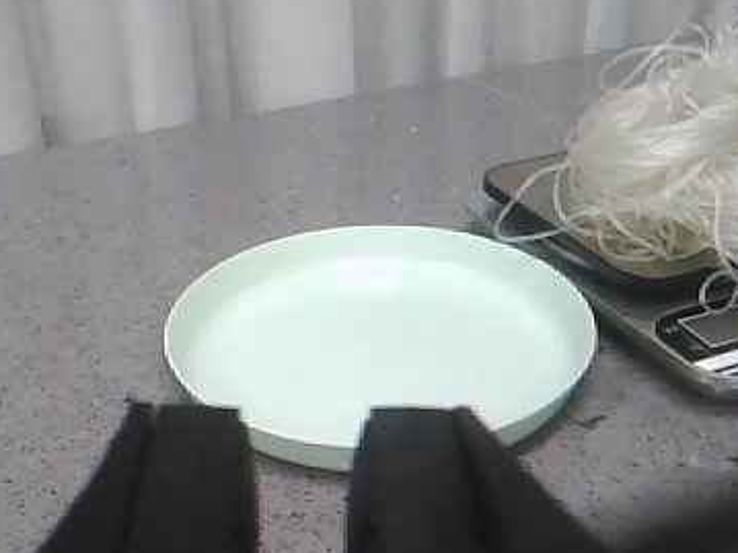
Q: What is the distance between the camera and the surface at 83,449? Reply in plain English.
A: Close to 39.5 centimeters.
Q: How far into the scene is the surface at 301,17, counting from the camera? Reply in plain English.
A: Its depth is about 75.9 centimeters.
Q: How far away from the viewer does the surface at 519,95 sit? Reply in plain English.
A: Estimated at 77.6 centimeters.
